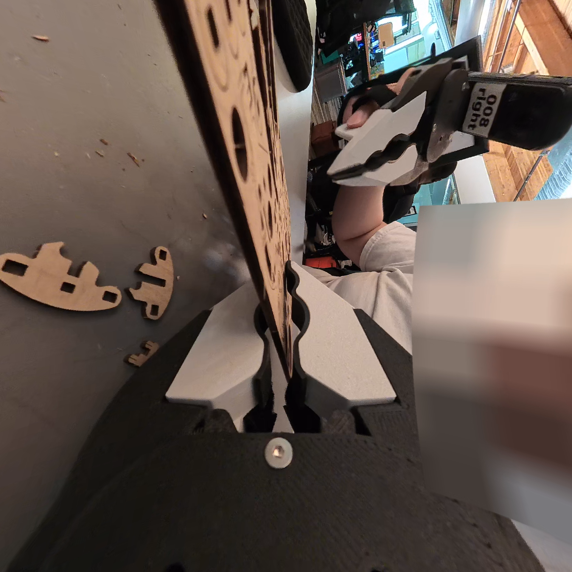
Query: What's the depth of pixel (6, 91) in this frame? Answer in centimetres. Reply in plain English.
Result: The distance from the camera to pixel (6, 91) is 6.5 cm.
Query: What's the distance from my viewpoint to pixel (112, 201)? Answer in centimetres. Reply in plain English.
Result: The camera sees pixel (112, 201) at a depth of 8.9 cm.
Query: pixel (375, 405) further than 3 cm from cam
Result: Yep.
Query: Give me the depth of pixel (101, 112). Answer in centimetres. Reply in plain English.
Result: The distance from the camera to pixel (101, 112) is 8.8 cm.
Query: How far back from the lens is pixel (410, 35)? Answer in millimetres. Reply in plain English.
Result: From the viewpoint of this photo, pixel (410, 35) is 4394 mm away.
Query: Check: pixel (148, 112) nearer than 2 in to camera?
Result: Nope.
